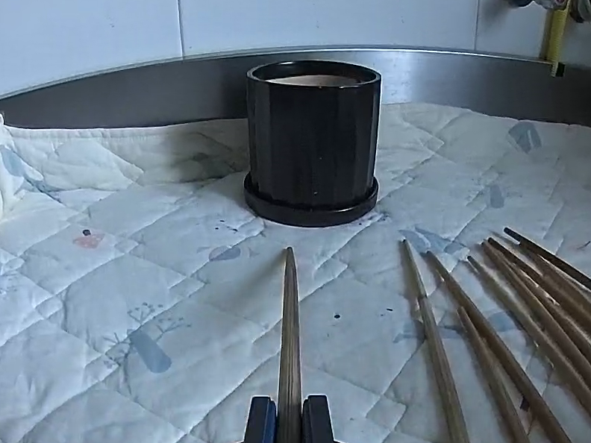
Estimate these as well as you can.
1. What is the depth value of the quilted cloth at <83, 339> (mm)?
251 millimeters
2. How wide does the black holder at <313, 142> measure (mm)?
99 millimeters
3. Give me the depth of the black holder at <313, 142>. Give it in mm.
314 millimeters
